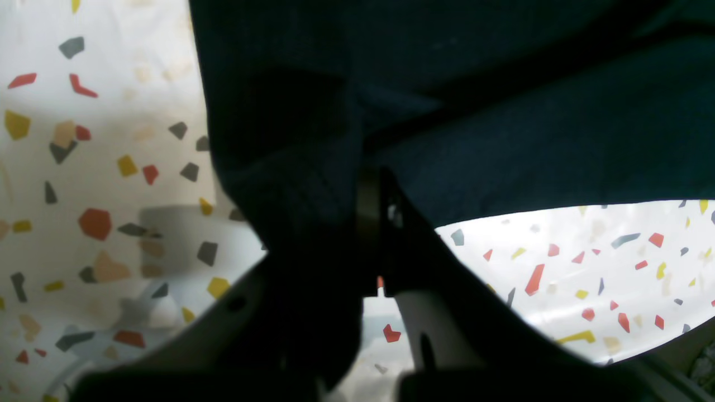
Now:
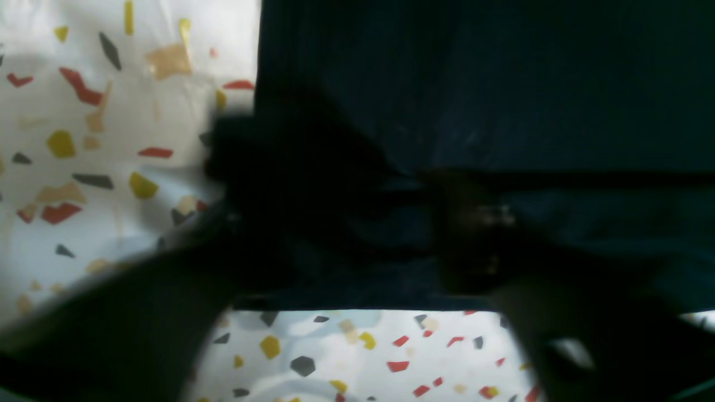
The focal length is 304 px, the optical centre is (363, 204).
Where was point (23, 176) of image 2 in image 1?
out of view
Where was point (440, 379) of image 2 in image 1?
hidden
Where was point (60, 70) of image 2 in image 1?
out of view
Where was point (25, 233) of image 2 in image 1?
out of view
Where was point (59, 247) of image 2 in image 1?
out of view
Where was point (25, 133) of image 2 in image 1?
out of view
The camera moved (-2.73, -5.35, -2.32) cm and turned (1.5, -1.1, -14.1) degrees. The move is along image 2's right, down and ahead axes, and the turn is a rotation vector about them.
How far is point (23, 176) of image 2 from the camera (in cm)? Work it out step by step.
Same point in image 1: out of view, so can't triangulate
Depth ≈ 13.2 cm
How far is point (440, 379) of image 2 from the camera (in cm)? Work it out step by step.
Same point in image 1: hidden, so can't triangulate
Depth ≈ 19.3 cm
